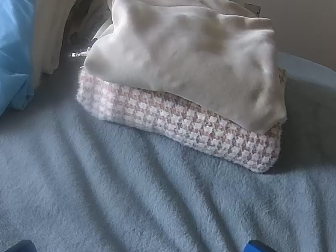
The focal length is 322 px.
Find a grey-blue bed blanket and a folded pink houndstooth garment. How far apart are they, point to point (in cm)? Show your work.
Grey-blue bed blanket: pixel (95, 201), depth ≈ 35.2 cm
Folded pink houndstooth garment: pixel (181, 129), depth ≈ 38.8 cm
Difference in the image plane ≈ 13.0 cm
Depth difference = 38.8 − 35.2 = 3.6 cm
Straight-line distance = √(difference in the image plane² + depth difference²) = √(13.0² + 3.6²) = 13.5 cm
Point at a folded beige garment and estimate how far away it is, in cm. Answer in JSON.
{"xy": [193, 63], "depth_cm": 32.6}
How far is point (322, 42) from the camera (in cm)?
129.9
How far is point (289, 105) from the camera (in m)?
0.51
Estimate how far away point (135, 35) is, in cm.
32.4
